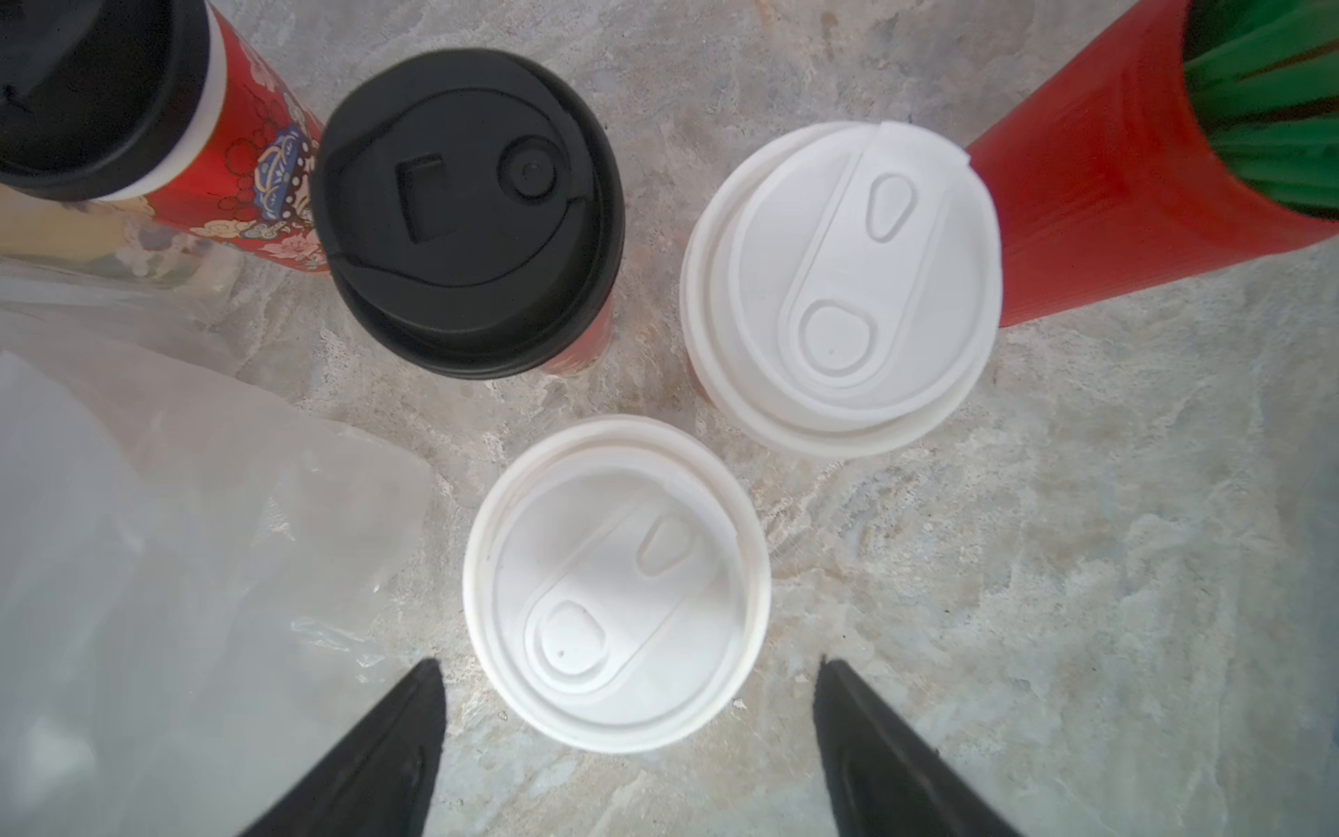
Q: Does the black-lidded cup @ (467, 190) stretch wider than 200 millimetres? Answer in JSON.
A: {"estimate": false}
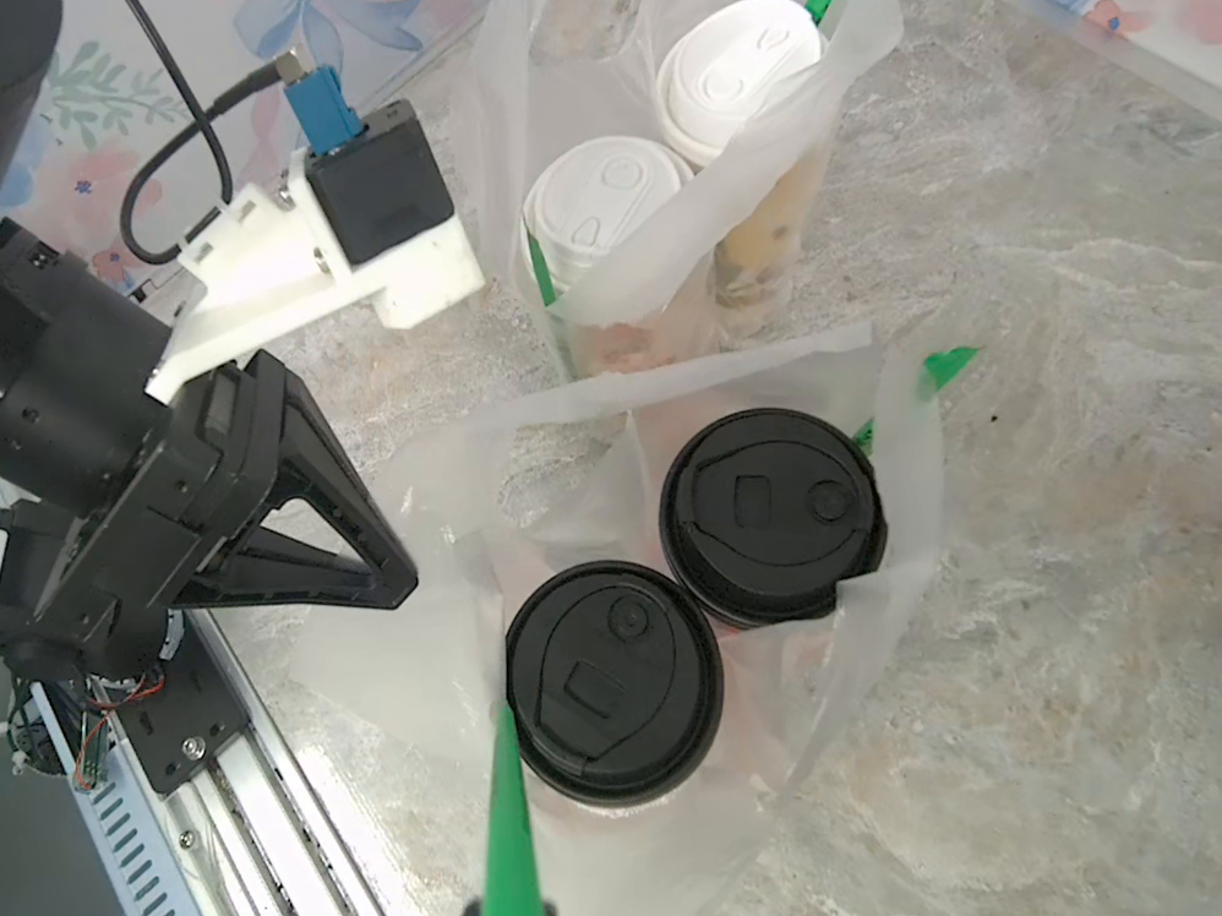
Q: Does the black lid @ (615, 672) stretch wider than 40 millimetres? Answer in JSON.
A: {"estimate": true}
